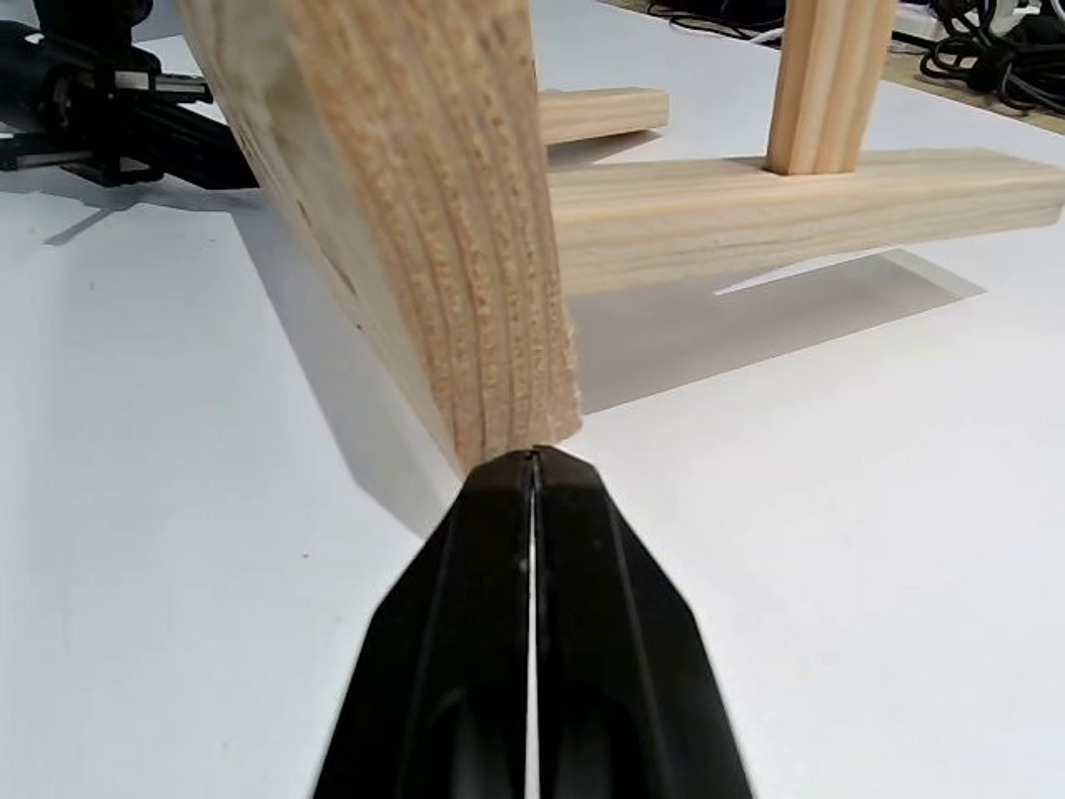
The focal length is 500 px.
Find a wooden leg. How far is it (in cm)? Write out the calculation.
Position in the image: (837, 40)
Edges: (779, 79), (874, 92)
Span in the image = √((874 − 779)² + (92 − 79)²) = 96 px
Physical span ≈ 2.6 cm
Depth = focal length × physical span / span in the image = 500 × 2.6 / 96 = 13.5 cm
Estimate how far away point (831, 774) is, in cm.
9.6
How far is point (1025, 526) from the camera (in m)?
0.129
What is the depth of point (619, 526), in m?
0.073
